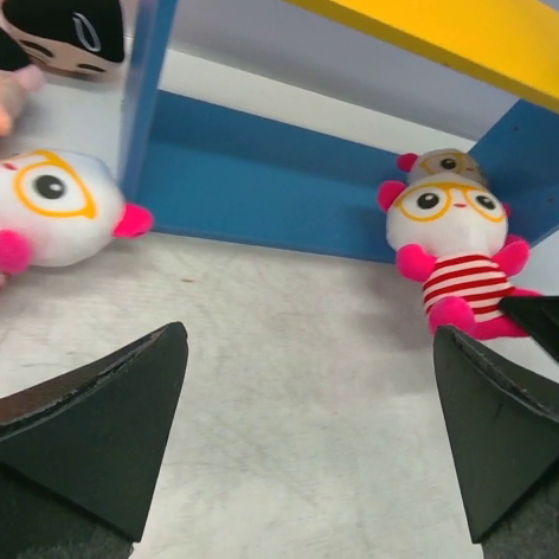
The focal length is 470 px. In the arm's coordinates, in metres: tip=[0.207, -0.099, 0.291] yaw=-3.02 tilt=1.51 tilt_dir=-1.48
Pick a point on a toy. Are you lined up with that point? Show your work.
Toy: pixel (42, 209)
Where the gripper would land if it went straight down: (159, 488)
Error right in the image ≈ -0.135 m
Error up in the image ≈ 0.160 m
Image right, in the arm's axes = (cos(yaw), sin(yaw)) = (cos(-3.02), sin(-3.02)) = (-0.993, -0.121)
Image up, in the arm's axes = (-sin(yaw), cos(yaw)) = (0.121, -0.993)
Move = error right · image right + error up · image up = -0.135 · (-0.993, -0.121) + 0.160 · (0.121, -0.993) = (0.153, -0.143) m
Goal = tip + move = (0.207, -0.099) + (0.153, -0.143) = (0.360, -0.242) m
Length of the move = √(0.153² + (-0.143)²) = 0.209 m
Lined up (within 0.02 m)? 0.209 ≥ 0.02, so no
